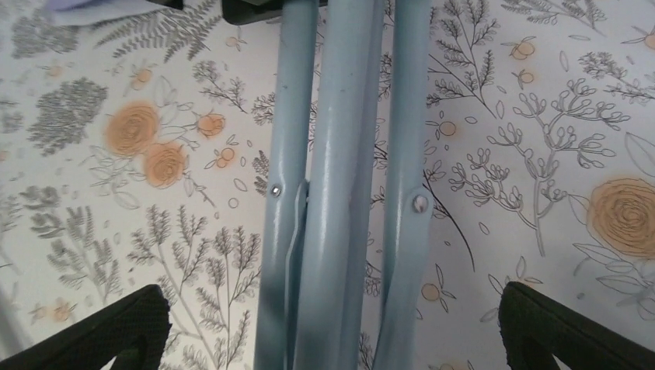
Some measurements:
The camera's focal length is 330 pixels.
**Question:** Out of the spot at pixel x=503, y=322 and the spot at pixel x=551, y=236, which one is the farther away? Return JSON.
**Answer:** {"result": "spot at pixel x=551, y=236"}

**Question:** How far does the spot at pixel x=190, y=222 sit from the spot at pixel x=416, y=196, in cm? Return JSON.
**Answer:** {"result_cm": 14.1}

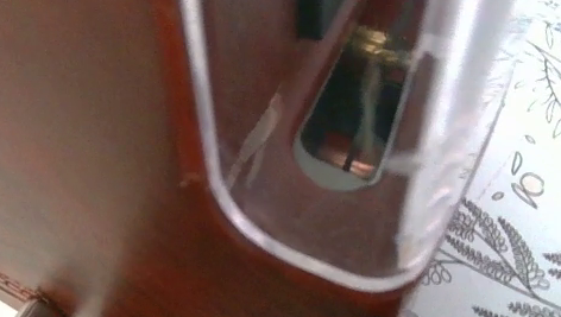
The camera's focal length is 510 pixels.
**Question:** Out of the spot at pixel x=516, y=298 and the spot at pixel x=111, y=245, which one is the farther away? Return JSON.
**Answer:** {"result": "spot at pixel x=516, y=298"}

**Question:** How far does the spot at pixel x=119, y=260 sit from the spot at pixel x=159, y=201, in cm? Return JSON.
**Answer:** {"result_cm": 1.7}

